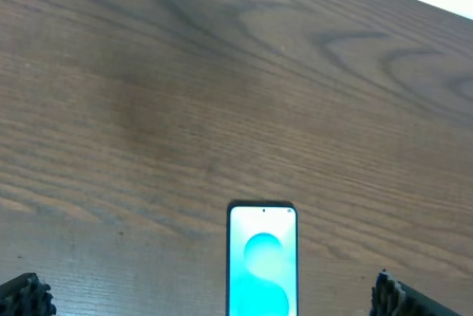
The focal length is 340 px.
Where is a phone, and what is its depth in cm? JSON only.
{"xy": [261, 283], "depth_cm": 34.6}
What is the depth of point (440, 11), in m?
0.46
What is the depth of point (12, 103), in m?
0.32
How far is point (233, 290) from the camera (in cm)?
34.0
